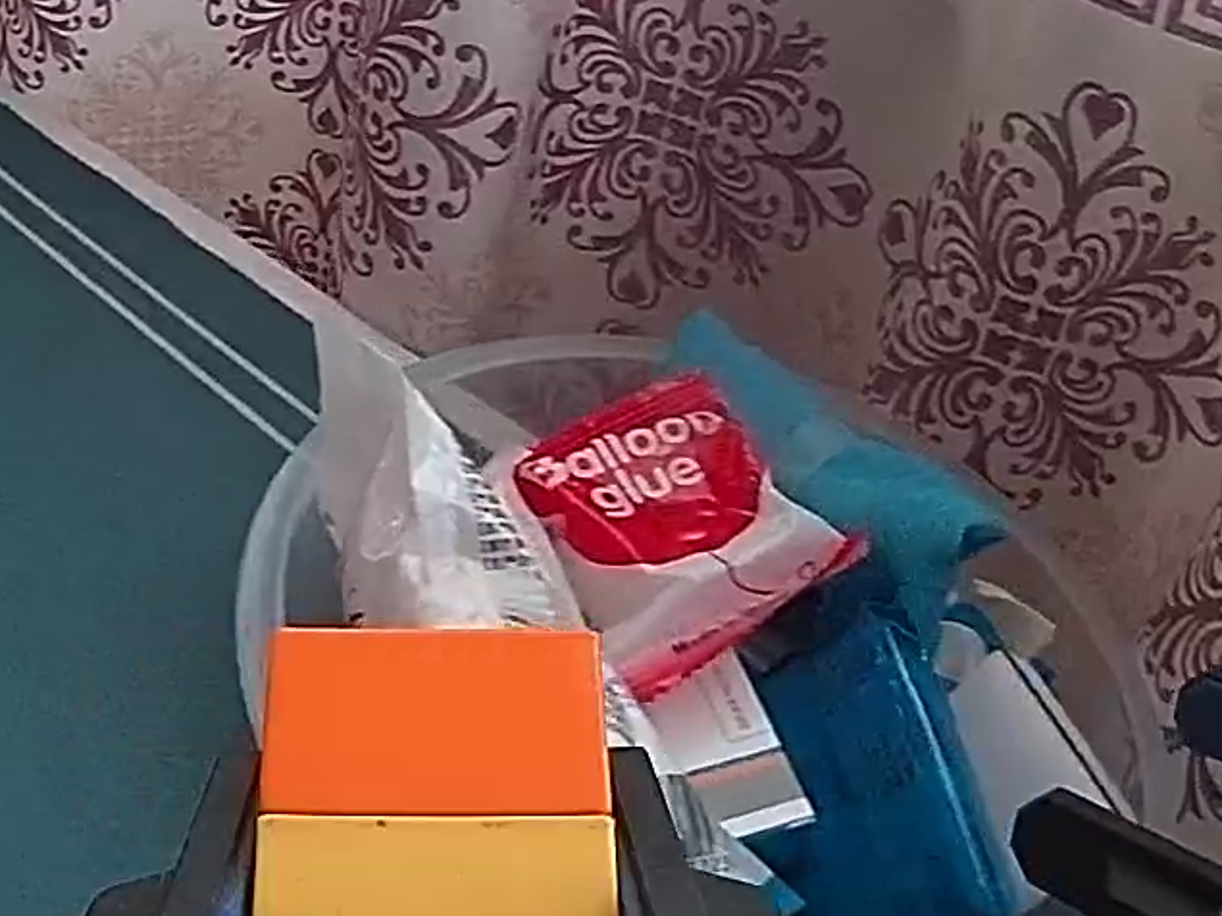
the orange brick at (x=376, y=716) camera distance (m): 0.107
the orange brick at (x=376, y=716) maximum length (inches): 1.2
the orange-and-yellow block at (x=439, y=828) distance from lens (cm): 10.0
